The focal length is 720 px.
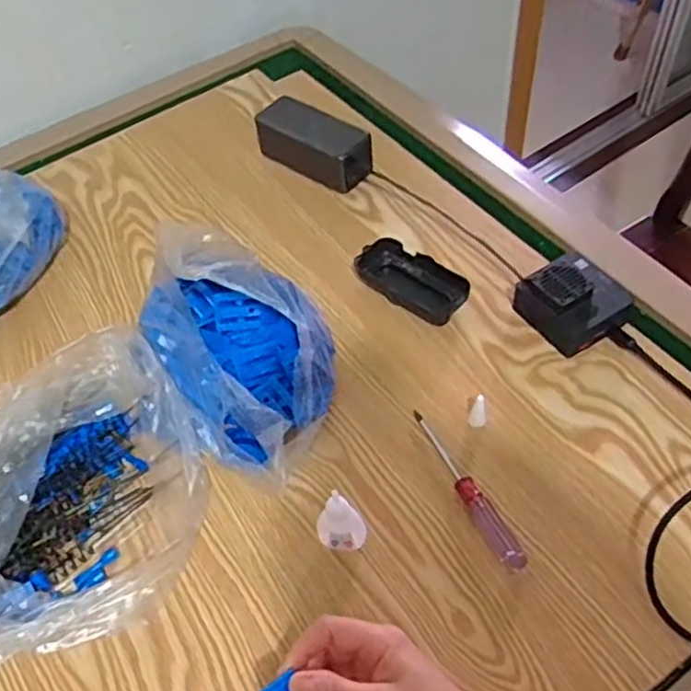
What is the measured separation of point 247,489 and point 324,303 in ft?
0.674

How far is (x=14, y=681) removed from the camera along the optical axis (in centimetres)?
49.4

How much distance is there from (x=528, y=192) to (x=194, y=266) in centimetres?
38.8

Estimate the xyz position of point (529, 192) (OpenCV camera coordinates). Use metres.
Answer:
(0.193, -0.159, 0.770)

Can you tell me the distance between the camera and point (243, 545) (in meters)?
0.547

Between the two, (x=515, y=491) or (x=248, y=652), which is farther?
(x=515, y=491)

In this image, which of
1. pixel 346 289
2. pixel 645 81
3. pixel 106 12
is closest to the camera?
pixel 346 289

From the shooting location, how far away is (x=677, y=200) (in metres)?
1.149

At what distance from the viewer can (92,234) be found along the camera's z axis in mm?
775

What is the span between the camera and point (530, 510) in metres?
0.546

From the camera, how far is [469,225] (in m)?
0.714

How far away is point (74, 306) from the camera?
71.4 cm

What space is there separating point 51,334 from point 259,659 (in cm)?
37.7

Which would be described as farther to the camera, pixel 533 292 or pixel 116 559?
pixel 533 292

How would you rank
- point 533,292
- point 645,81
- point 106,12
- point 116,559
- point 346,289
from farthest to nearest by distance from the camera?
point 645,81 > point 106,12 > point 346,289 > point 533,292 > point 116,559

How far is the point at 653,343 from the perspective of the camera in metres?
0.629

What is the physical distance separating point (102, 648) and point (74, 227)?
1.494 ft

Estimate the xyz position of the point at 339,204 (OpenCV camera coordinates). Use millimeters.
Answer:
(-6, -148, 772)

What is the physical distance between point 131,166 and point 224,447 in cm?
41.8

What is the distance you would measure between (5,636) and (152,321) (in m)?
0.280

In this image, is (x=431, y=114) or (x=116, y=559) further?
(x=431, y=114)

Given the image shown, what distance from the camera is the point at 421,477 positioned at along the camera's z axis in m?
0.572

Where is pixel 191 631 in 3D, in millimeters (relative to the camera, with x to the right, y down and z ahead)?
(-110, 206, 509)
